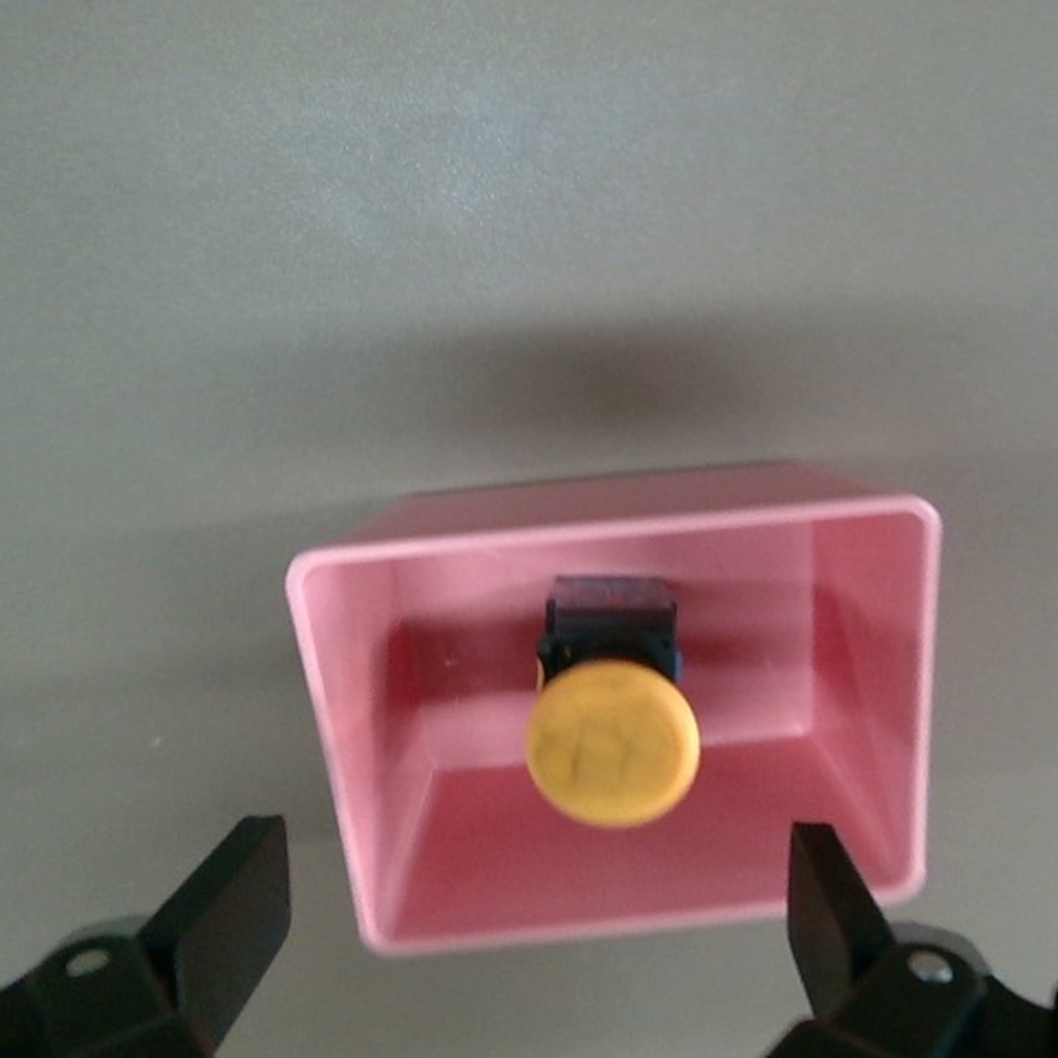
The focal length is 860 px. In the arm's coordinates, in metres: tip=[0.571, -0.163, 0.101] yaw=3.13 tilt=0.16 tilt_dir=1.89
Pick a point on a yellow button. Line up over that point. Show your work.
Yellow button: pixel (613, 746)
Where the gripper would land: (546, 769)
Gap right in the picture ~ 0.015 m
Gap up in the picture ~ 0.006 m
Picture right, in the arm's axes = (cos(yaw), sin(yaw)) = (cos(3.13), sin(3.13)) = (-1.000, 0.012)
Picture up, in the arm's axes = (-sin(yaw), cos(yaw)) = (-0.012, -1.000)
Move = gap right * picture right + gap up * picture up = 0.015 * (-1.000, 0.012) + 0.006 * (-0.012, -1.000) = (-0.015, -0.006) m
New position = tip + move = (0.571, -0.163) + (-0.015, -0.006) = (0.556, -0.169) m
Length of the move = sqrt((-0.015)**2 + (-0.006)**2) = 0.016 m
Lined up to begin with (within 0.02 m)? 0.016 < 0.02, so yes
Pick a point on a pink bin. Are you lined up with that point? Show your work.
Pink bin: pixel (620, 514)
Where the gripper would land: (546, 769)
Gap right in the picture ~ 0.019 m
Gap up in the picture ~ 0.052 m
Picture right, in the arm's axes = (cos(yaw), sin(yaw)) = (cos(3.13), sin(3.13)) = (-1.000, 0.012)
Picture up, in the arm's axes = (-sin(yaw), cos(yaw)) = (-0.012, -1.000)
Move = gap right * picture right + gap up * picture up = 0.019 * (-1.000, 0.012) + 0.052 * (-0.012, -1.000) = (-0.020, -0.052) m
New position = tip + move = (0.571, -0.163) + (-0.020, -0.052) = (0.551, -0.215) m
Length of the move = sqrt((-0.020)**2 + (-0.052)**2) = 0.056 m
Lined up (within 0.02 m)? 0.056 >= 0.02, so no
